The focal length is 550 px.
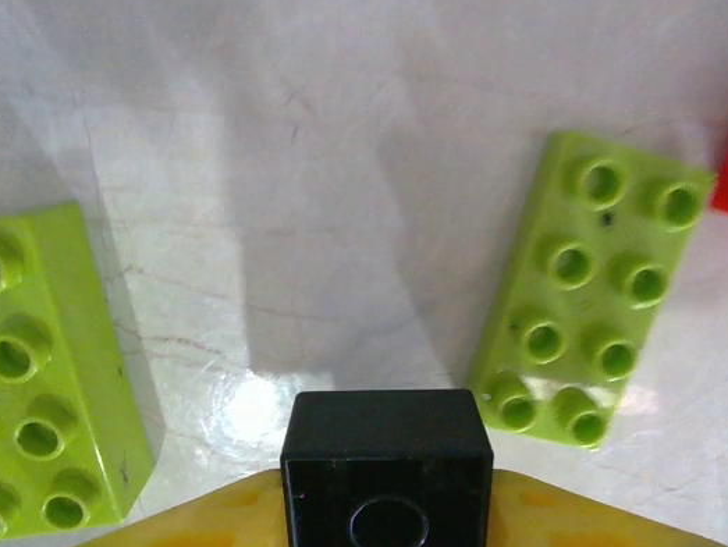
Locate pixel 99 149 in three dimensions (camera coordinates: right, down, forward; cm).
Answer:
(-5.2, -2.4, 11.0)

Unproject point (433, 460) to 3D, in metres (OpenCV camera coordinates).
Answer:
(0.010, 0.028, 0.079)

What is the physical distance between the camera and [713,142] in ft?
0.365

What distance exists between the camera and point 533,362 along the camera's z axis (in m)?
0.111

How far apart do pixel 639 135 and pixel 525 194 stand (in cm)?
2.6

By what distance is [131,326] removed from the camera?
11.9 cm

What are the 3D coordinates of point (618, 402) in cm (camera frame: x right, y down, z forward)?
(5.5, 2.8, 11.4)

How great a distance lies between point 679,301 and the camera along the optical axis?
0.120m

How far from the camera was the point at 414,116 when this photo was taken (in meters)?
0.109

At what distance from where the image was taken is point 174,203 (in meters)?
0.112

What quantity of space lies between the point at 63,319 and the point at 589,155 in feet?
0.336

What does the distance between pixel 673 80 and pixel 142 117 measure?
10.5 centimetres

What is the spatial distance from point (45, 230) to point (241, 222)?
3.5 centimetres

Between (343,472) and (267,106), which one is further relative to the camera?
(267,106)

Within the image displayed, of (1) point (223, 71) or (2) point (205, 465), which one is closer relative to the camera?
(1) point (223, 71)

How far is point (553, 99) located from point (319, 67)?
0.046m

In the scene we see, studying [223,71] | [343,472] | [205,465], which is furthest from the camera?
[205,465]

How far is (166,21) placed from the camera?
0.341ft

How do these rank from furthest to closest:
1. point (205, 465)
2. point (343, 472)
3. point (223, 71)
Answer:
1. point (205, 465)
2. point (223, 71)
3. point (343, 472)

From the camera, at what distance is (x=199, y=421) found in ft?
0.409

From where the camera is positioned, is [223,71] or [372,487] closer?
[372,487]

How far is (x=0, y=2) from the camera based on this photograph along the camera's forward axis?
4.05 inches

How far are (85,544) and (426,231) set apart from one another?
8.0 cm
